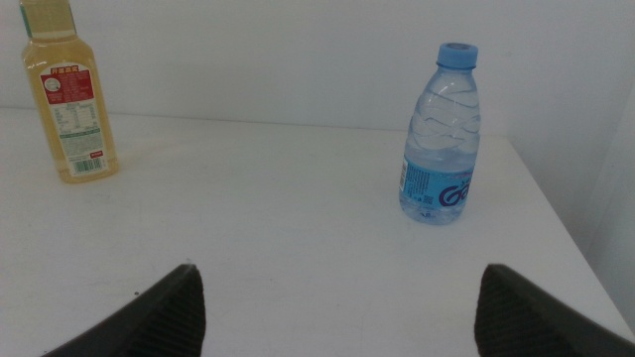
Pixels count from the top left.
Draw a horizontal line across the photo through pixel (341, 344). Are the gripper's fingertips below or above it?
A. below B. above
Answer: B
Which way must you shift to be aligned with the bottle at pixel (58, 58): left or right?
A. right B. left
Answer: B
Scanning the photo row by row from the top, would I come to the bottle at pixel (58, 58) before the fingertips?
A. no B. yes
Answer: B
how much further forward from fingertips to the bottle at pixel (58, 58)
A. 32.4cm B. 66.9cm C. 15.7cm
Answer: A
